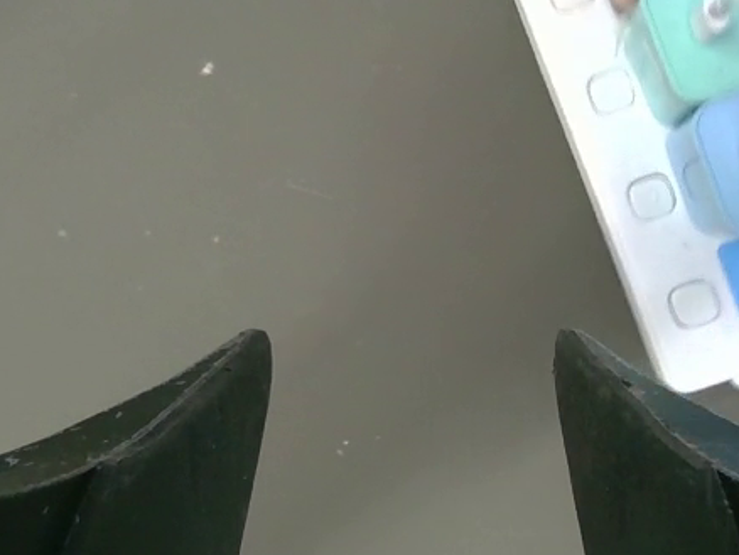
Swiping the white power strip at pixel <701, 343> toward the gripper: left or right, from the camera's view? left
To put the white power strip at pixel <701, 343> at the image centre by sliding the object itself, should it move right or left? left
